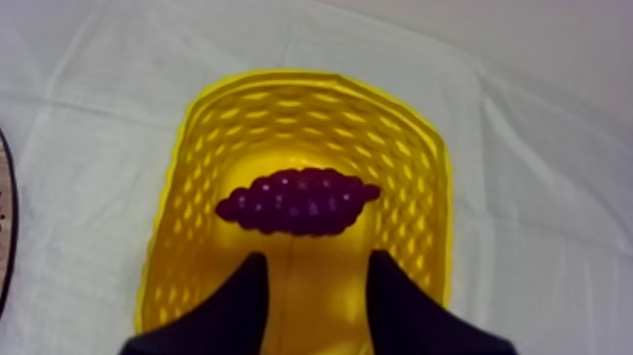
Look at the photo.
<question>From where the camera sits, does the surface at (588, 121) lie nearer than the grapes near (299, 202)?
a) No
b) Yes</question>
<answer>a</answer>
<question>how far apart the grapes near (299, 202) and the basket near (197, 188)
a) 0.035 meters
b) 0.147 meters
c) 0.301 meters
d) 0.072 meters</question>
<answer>d</answer>
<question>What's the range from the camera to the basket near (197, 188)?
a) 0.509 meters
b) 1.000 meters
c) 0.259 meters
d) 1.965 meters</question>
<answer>c</answer>
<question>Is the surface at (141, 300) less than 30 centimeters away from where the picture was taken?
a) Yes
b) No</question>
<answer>a</answer>
